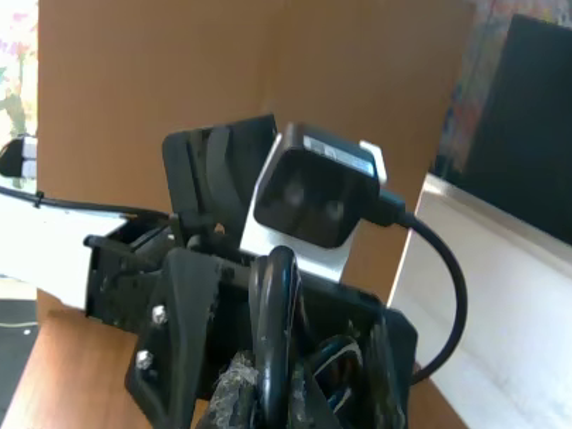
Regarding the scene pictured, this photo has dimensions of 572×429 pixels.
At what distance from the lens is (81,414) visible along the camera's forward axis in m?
0.724

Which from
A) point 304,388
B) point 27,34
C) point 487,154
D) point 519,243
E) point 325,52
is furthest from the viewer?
point 27,34

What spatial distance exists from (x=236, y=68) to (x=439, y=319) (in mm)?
668

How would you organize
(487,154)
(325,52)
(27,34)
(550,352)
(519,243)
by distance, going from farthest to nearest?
(27,34)
(487,154)
(325,52)
(519,243)
(550,352)

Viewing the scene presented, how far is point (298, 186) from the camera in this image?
7.56 inches

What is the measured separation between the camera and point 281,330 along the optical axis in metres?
0.087

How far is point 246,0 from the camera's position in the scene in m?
0.817

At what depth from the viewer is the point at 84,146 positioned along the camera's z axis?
0.838 metres

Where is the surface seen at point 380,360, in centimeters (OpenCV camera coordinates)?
(3.7, 5.7, 18.1)

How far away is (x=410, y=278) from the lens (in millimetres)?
1112

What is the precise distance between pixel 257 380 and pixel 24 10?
100.60 inches

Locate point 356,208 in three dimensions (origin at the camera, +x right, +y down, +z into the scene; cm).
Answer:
(3.0, -0.3, 19.6)

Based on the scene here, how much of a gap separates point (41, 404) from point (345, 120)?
0.753 metres

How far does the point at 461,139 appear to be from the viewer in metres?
1.129

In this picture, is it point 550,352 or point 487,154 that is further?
point 487,154

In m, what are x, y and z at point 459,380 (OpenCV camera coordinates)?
(0.346, 0.331, 0.917)

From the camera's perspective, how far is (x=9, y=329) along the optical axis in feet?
6.632

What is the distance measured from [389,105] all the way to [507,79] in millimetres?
303

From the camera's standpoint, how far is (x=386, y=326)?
0.197 m

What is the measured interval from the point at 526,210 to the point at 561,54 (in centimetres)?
31.7

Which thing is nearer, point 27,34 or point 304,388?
point 304,388

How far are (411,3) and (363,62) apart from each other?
143 mm
